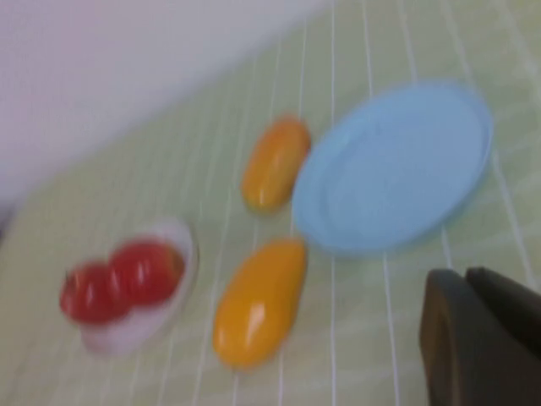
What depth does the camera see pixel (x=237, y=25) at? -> Roughly 80.7 cm.
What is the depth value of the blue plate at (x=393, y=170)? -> I'd estimate 46.9 cm.
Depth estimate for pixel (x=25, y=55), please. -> It's 85.9 cm away.
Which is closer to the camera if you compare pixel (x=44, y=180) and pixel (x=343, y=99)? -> Pixel (x=343, y=99) is the nearer one.
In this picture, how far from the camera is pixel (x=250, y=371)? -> That's 44.7 cm.
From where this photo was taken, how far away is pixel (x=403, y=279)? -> Roughly 39.6 cm.
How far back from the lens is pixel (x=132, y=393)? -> Maybe 54.4 cm.
